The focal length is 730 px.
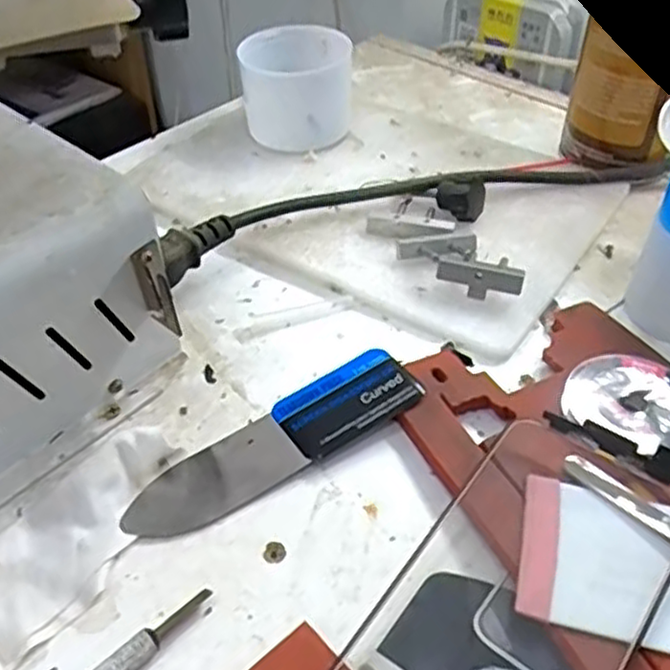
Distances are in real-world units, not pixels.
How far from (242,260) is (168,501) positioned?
14.0cm

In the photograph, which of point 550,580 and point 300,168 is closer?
point 550,580

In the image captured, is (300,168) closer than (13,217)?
No

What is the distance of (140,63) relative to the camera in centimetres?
109.2

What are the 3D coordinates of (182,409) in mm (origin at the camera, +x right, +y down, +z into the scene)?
(-61, 30, 293)

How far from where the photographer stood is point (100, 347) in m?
0.275

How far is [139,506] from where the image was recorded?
0.261m

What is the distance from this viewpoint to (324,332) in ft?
1.068

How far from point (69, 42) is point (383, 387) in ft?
0.539

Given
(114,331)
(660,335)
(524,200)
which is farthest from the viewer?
(524,200)

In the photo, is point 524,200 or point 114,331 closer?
point 114,331

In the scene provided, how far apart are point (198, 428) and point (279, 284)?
3.52 inches

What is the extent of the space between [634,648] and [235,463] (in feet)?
0.471

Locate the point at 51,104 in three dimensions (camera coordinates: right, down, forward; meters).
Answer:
(-0.450, -0.365, 1.155)

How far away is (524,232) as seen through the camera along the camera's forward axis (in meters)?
0.366

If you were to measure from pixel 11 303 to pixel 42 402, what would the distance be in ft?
0.155

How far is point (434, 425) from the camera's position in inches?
10.87

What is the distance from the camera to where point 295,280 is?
1.141 feet

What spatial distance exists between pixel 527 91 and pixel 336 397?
0.302 m

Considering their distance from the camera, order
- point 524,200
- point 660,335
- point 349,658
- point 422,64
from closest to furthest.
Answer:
1. point 349,658
2. point 660,335
3. point 524,200
4. point 422,64

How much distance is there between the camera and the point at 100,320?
0.268 m

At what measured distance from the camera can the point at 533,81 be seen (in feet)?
1.614

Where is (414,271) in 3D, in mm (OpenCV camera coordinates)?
(38, -30, 343)
